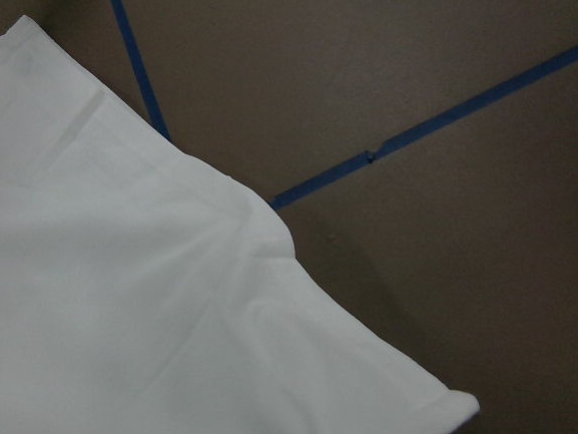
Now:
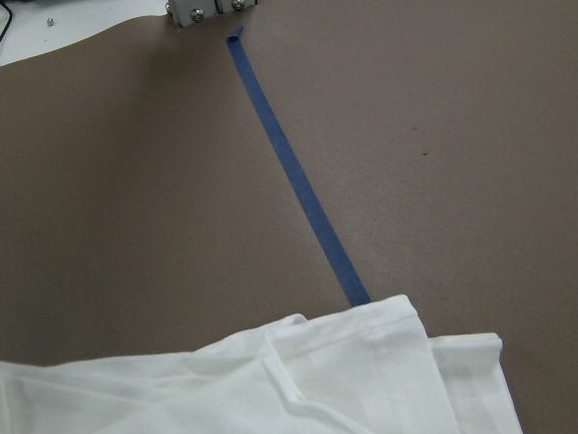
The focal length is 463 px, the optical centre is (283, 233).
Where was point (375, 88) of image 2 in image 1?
out of view
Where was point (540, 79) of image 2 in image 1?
out of view
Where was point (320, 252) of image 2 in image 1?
[141, 98]
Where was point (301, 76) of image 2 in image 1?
out of view
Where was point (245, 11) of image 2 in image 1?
out of view
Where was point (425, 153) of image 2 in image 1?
[214, 24]
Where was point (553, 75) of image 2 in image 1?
out of view
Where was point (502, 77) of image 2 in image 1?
out of view
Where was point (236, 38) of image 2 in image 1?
out of view
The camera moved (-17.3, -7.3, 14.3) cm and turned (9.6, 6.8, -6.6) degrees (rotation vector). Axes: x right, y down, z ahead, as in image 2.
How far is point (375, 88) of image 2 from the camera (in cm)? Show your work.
In image 1: out of view, so can't triangulate
Depth by eye ≈ 30.5 cm
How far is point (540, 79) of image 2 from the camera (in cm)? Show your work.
In image 1: out of view, so can't triangulate
Depth by eye ≈ 29.3 cm
